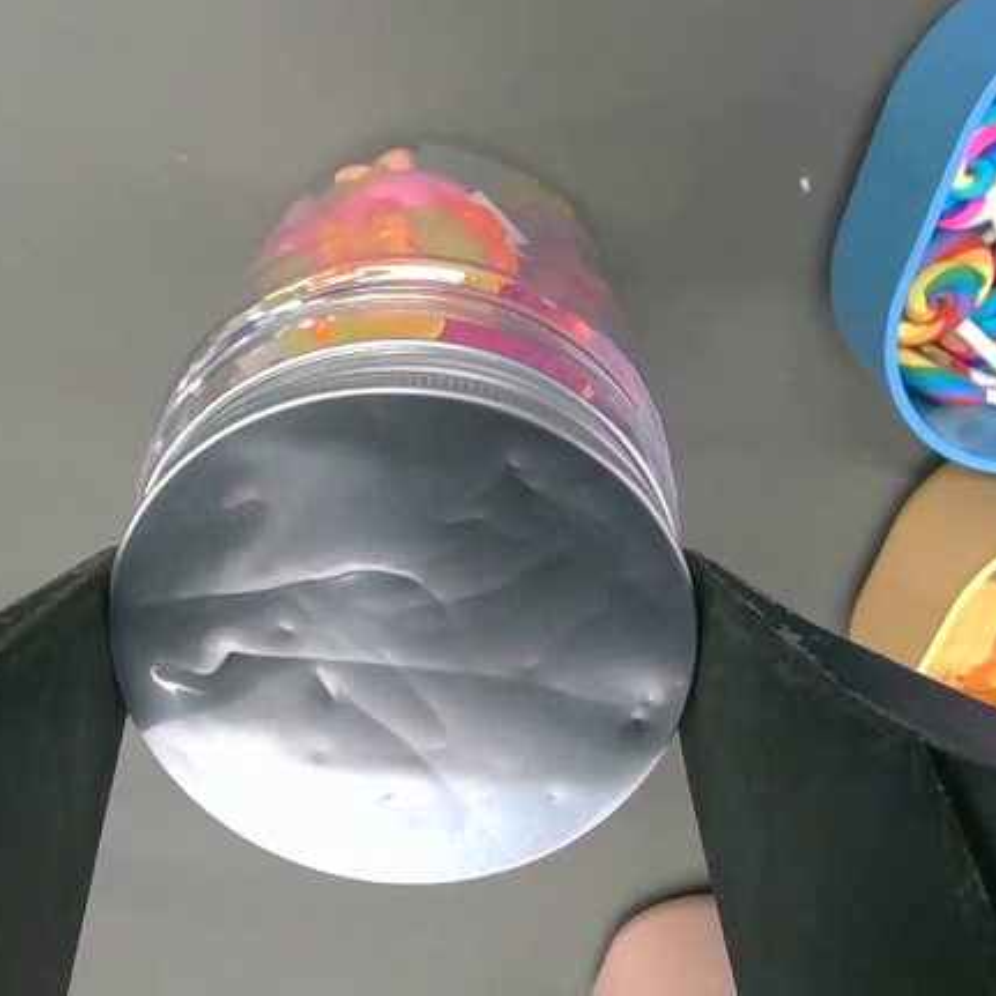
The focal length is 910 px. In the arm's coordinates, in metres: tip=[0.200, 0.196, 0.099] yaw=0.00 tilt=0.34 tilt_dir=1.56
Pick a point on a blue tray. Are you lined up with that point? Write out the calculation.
Blue tray: pixel (939, 100)
Where the gripper would land: (404, 572)
Error right in the image ≈ 0.099 m
Error up in the image ≈ 0.066 m
Image right, in the arm's axes = (cos(yaw), sin(yaw)) = (cos(0.00), sin(0.00)) = (1.000, 0.000)
Image up, in the arm's axes = (-sin(yaw), cos(yaw)) = (0.000, 1.000)
Move = error right · image right + error up · image up = 0.099 · (1.000, 0.000) + 0.066 · (0.000, 1.000) = (0.099, 0.066) m
Target = tip + move = (0.200, 0.196) + (0.099, 0.066) = (0.299, 0.262) m
Length of the move = √(0.099² + 0.066²) = 0.119 m
Lined up (within 0.02 m)? 0.119 ≥ 0.02, so no
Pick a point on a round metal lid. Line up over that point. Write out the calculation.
Round metal lid: pixel (405, 620)
Where the gripper would land: (404, 572)
Error right in the image ≈ 0.000 m
Error up in the image ≈ 0.014 m, ignoring height (the point only appears below the landing spot because of the viewpoint)
Image right, in the arm's axes = (cos(yaw), sin(yaw)) = (cos(0.00), sin(0.00)) = (1.000, 0.000)
Image up, in the arm's axes = (-sin(yaw), cos(yaw)) = (0.000, 1.000)
Move = error right · image right + error up · image up = 0.000 · (1.000, 0.000) + 0.014 · (0.000, 1.000) = (0.000, 0.014) m
Target = tip + move = (0.200, 0.196) + (0.000, 0.014) = (0.200, 0.210) m
Length of the move = √(0.000² + 0.014²) = 0.014 m
Already lined up (within 0.02 m)? 0.014 < 0.02, so yes
